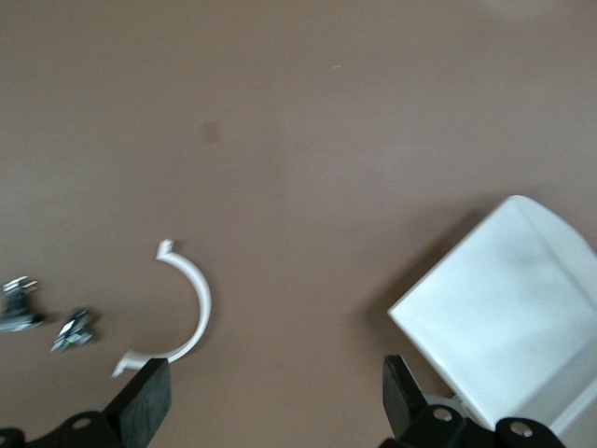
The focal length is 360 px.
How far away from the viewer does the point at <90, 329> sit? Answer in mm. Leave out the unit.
505
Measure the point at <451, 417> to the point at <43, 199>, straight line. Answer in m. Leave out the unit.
0.565
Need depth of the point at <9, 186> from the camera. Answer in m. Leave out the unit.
0.486
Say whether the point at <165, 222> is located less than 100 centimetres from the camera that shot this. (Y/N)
Y.
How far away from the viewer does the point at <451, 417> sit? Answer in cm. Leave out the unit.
10.1
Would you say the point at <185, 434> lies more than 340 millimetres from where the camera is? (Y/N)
Y.
